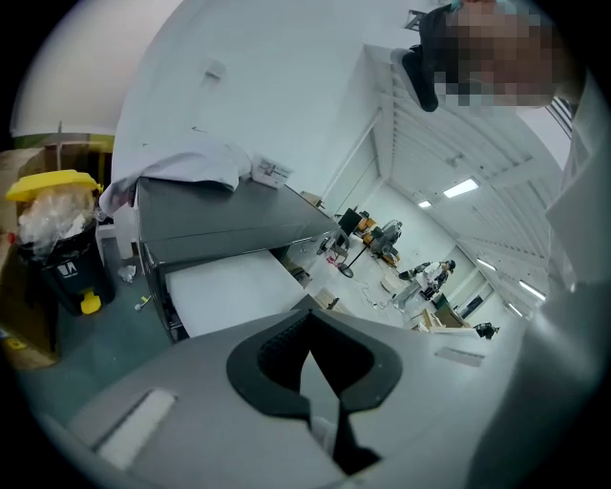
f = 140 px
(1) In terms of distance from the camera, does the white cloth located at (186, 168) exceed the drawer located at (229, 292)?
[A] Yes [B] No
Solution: A
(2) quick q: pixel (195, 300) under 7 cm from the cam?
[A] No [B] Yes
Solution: A
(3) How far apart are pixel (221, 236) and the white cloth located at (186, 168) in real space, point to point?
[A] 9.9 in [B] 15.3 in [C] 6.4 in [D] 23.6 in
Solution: C
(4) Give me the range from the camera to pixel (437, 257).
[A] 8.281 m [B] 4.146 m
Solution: B
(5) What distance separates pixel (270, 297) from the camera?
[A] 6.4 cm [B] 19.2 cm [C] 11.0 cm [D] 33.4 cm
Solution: B
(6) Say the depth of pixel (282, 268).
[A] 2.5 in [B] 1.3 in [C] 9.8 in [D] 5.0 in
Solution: C
